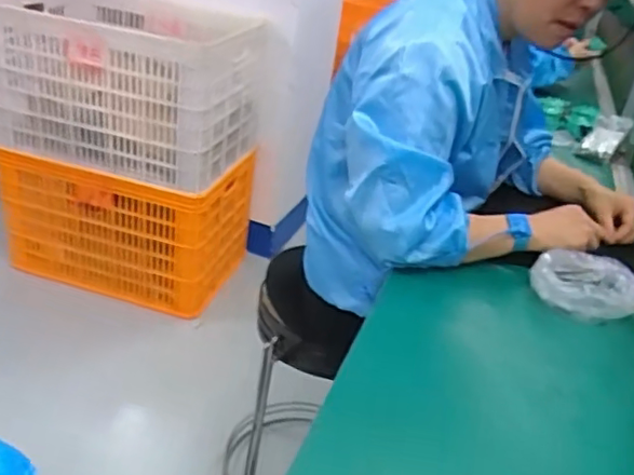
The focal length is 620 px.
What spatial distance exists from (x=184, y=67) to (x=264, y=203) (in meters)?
0.663

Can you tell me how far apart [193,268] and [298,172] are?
47.7cm

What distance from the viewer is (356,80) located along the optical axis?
83.3cm

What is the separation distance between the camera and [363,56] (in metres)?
0.818

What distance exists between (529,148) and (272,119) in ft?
3.125

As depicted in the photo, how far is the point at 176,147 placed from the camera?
1588mm

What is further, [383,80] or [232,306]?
[232,306]

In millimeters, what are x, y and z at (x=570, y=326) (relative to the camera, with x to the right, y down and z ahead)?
(296, 104, 735)

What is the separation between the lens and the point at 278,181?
1994 millimetres

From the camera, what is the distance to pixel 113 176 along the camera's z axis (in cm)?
166.7

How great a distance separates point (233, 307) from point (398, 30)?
1.653m

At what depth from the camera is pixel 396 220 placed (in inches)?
30.24

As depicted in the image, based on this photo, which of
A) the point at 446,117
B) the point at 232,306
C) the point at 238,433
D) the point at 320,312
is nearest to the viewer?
the point at 446,117

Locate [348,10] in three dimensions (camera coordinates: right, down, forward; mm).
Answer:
(117, -852, 2344)

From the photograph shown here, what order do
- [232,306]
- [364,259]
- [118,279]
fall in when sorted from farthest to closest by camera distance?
1. [232,306]
2. [118,279]
3. [364,259]

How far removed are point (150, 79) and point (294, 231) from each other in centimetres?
77.3

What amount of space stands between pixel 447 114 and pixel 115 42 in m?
1.039

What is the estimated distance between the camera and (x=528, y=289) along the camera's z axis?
0.789 m

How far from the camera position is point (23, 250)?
1874mm

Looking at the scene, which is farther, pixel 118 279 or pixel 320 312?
pixel 118 279

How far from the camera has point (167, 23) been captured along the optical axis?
1869 millimetres

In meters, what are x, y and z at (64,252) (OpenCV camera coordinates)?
(-0.745, 0.043, 1.823)

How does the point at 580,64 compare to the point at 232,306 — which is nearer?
the point at 580,64
